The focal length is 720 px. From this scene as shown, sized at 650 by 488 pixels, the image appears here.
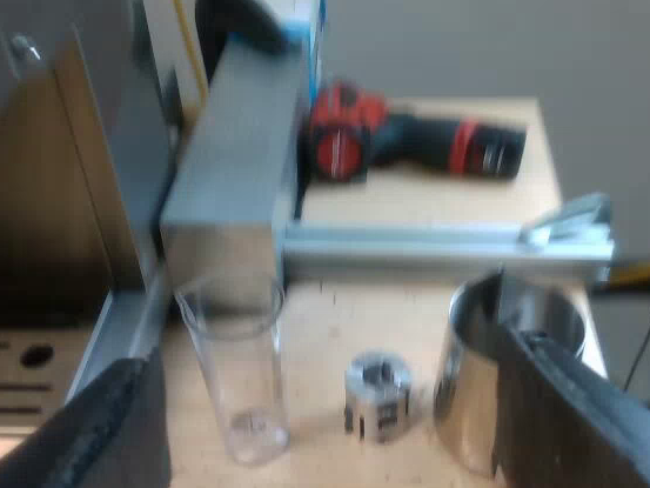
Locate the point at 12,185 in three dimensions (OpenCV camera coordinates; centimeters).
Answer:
(-18.3, -3.4, 42.4)

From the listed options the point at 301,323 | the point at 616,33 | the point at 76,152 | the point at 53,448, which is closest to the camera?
the point at 53,448

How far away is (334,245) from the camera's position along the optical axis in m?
0.54

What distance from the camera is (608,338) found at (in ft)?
4.44

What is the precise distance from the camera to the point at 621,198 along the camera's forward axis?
51.67 inches

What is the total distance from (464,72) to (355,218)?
657 millimetres

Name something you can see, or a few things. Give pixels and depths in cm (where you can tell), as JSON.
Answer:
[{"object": "measuring glass", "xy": [233, 368]}, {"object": "desk", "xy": [403, 309], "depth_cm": 52.6}, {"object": "espresso machine", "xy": [39, 133], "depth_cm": 40.2}, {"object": "steel mug", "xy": [468, 392], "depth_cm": 38.6}]

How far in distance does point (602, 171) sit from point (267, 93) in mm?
853

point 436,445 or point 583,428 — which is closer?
point 583,428

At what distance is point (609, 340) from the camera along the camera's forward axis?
4.449ft

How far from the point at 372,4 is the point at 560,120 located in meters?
0.38

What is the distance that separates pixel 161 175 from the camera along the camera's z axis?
19.80 inches

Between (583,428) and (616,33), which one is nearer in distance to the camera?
(583,428)

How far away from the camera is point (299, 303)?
1.757 feet

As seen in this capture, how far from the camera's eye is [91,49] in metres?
0.39

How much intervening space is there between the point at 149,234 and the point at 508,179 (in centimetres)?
32.9

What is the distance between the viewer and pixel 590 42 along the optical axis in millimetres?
1133

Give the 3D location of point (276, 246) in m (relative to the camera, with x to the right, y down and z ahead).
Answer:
(-0.034, 0.002, 0.503)
